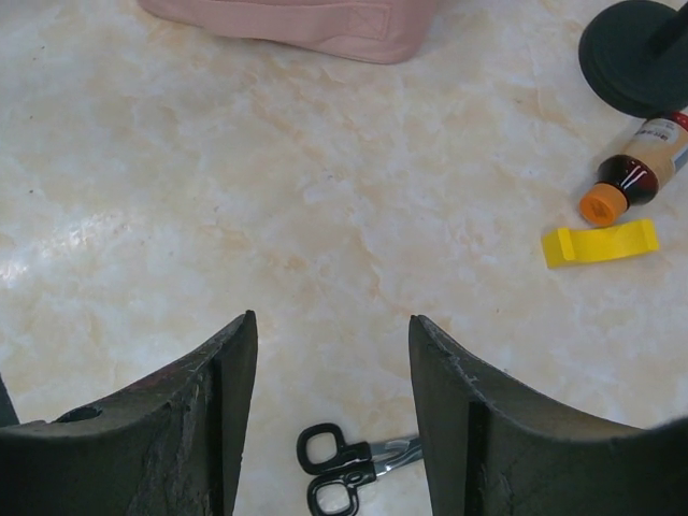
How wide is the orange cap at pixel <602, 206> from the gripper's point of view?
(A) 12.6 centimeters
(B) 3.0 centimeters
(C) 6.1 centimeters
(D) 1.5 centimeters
(B) 3.0 centimeters
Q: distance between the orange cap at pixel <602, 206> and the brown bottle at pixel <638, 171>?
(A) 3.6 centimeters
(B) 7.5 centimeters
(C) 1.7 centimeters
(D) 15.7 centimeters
(A) 3.6 centimeters
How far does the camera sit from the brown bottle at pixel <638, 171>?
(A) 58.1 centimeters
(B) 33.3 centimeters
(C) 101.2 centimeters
(B) 33.3 centimeters
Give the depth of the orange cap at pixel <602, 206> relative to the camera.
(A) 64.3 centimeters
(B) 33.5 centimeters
(B) 33.5 centimeters
